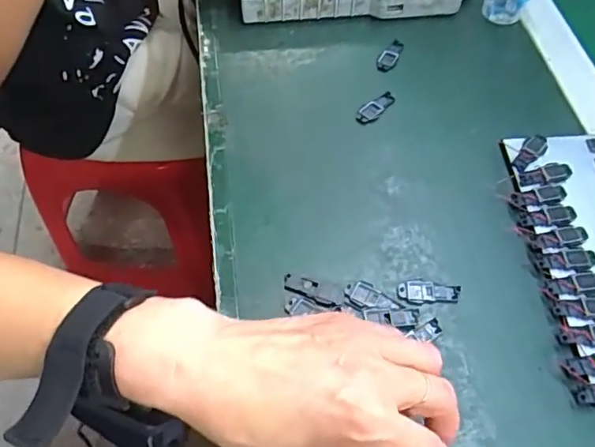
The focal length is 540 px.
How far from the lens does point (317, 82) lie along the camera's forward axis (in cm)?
45.0

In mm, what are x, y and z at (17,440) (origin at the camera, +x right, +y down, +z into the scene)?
(-120, 93, 230)

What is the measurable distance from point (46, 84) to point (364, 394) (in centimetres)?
56.6

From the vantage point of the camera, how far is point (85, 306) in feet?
0.86

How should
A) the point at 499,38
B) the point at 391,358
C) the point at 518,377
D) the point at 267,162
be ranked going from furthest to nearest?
the point at 499,38 → the point at 267,162 → the point at 518,377 → the point at 391,358

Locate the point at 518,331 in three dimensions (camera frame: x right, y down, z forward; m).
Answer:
(0.138, 0.068, 0.338)

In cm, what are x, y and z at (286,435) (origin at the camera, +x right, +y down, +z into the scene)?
(-0.5, 9.2, 23.5)

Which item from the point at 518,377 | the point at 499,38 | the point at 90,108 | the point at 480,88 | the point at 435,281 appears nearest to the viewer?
the point at 518,377

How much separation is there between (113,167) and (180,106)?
0.16m

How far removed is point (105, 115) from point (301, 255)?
1.415 feet

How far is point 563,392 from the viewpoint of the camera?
0.32m

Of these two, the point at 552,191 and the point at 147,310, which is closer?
the point at 147,310

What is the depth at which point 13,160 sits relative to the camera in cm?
129.8

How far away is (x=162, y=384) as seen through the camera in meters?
0.25

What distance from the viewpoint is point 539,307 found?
0.34 metres

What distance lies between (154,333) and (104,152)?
54.7cm

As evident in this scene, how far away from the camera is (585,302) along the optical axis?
1.118ft

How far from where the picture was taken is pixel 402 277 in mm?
357

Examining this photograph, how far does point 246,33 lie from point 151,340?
335mm

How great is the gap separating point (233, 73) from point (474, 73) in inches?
8.34

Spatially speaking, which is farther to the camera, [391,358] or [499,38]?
[499,38]

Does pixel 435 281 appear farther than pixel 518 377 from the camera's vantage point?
Yes

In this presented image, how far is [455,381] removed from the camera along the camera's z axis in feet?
1.06
